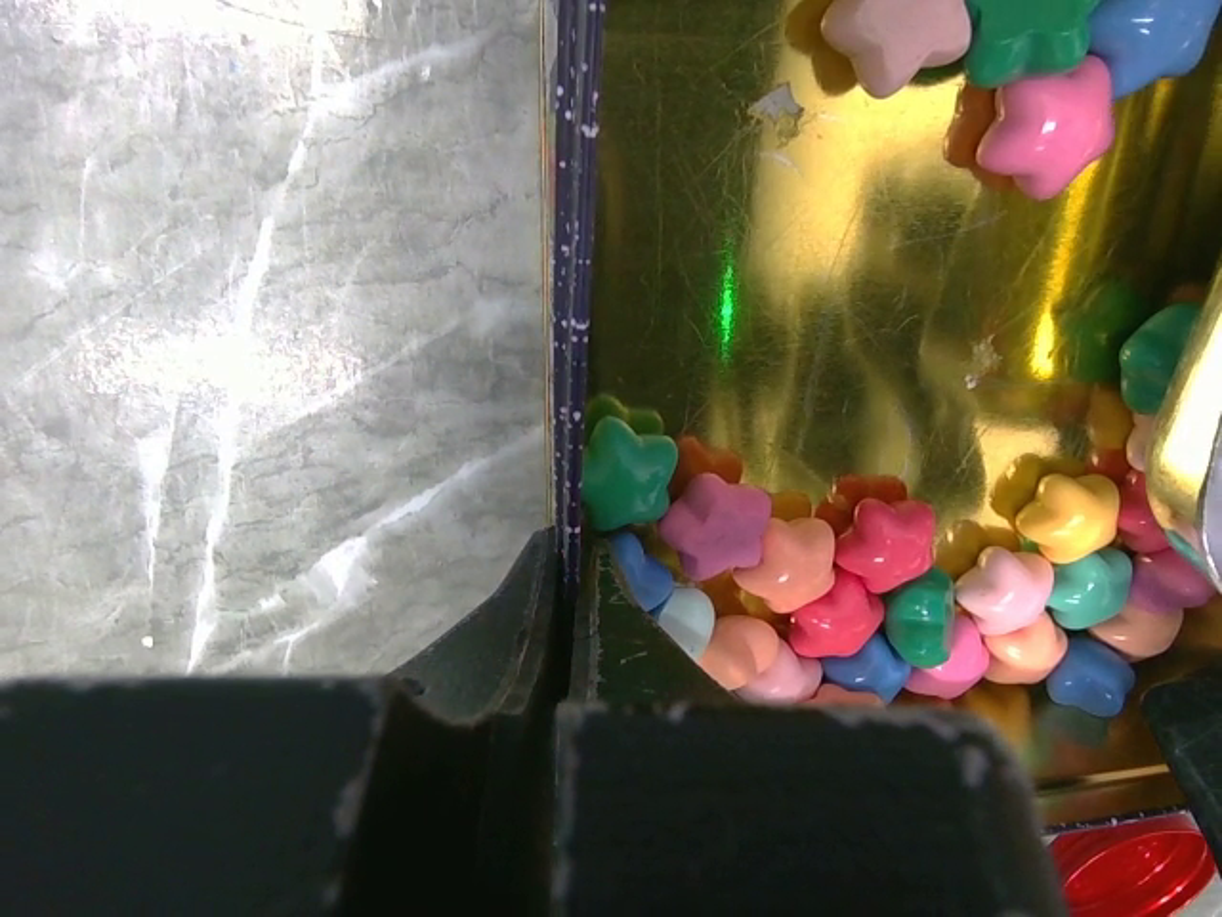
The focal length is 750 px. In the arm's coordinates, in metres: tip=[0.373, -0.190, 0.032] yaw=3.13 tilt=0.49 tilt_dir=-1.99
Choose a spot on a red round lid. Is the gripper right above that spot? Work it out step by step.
Red round lid: at (1148, 868)
Where the gripper would land: (564, 506)
Offset right in the picture ≈ 0.211 m
Offset up in the picture ≈ -0.168 m
Picture right, in the arm's axes = (cos(yaw), sin(yaw)) = (cos(3.13), sin(3.13)) = (-1.000, 0.012)
Picture up, in the arm's axes = (-sin(yaw), cos(yaw)) = (-0.012, -1.000)
Move = offset right · picture right + offset up · picture up = 0.211 · (-1.000, 0.012) + (-0.168) · (-0.012, -1.000) = (-0.209, 0.171) m
Target = tip + move = (0.373, -0.190) + (-0.209, 0.171) = (0.164, -0.019) m
Length of the move = √((-0.209)² + 0.171²) = 0.270 m
Lined up (within 0.02 m)? 0.270 ≥ 0.02, so no
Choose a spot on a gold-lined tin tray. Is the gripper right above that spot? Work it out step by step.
Gold-lined tin tray: at (829, 306)
Where the gripper would land: (564, 506)
Offset right in the picture ≈ 0.053 m
Offset up in the picture ≈ 0.045 m
Picture right, in the arm's axes = (cos(yaw), sin(yaw)) = (cos(3.13), sin(3.13)) = (-1.000, 0.012)
Picture up, in the arm's axes = (-sin(yaw), cos(yaw)) = (-0.012, -1.000)
Move = offset right · picture right + offset up · picture up = 0.053 · (-1.000, 0.012) + 0.045 · (-0.012, -1.000) = (-0.054, -0.044) m
Target = tip + move = (0.373, -0.190) + (-0.054, -0.044) = (0.319, -0.234) m
Length of the move = √((-0.054)² + (-0.044)²) = 0.070 m
Lined up (within 0.02 m)? 0.070 ≥ 0.02, so no
